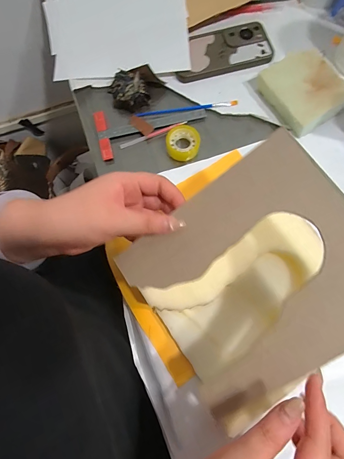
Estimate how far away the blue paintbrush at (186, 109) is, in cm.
45.4
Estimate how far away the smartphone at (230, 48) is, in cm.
47.2
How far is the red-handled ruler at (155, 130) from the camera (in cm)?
44.4
